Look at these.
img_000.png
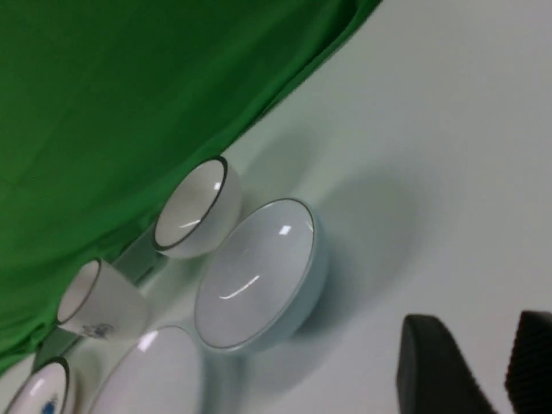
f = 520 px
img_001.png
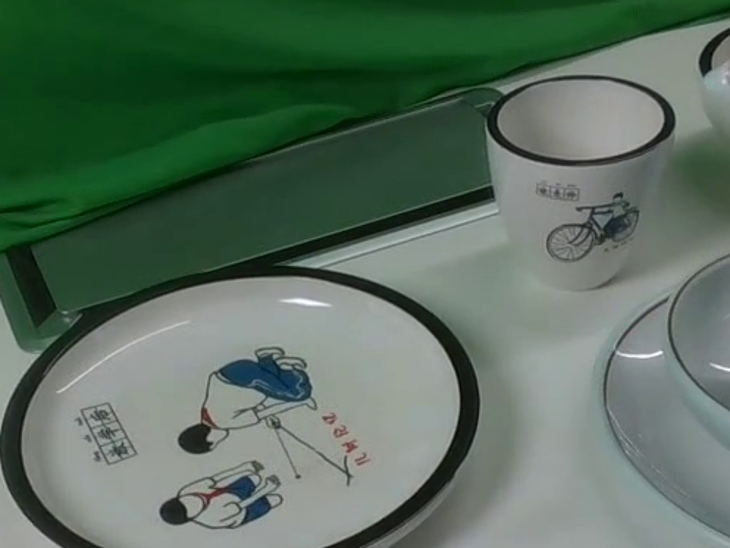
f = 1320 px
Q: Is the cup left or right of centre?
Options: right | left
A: right
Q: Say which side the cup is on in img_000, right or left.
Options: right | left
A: left
